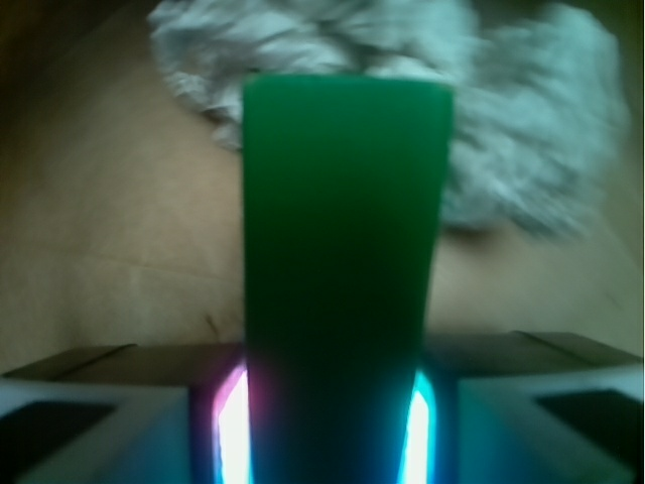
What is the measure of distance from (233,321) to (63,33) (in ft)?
0.263

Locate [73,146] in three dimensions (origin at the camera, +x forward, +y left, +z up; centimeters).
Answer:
(7.2, 5.3, 2.3)

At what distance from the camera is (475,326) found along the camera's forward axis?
0.228 ft

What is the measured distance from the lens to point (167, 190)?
7.2cm

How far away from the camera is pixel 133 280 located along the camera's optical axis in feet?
0.232

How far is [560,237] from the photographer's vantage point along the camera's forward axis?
0.069m

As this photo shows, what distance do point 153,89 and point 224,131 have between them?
0.020 meters

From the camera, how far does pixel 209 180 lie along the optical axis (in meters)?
0.071

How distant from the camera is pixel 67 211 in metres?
0.071

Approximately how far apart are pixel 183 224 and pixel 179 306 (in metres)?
0.018

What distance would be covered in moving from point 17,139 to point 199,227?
5.0 cm

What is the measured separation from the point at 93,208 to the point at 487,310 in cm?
8.8

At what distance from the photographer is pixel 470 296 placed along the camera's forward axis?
70mm

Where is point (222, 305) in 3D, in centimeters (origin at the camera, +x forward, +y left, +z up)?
(7.0, 1.8, -1.2)

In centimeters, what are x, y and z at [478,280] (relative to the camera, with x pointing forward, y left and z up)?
(7.0, -3.7, -0.7)

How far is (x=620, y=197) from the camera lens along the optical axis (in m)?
0.069

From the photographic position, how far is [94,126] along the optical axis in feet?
0.237
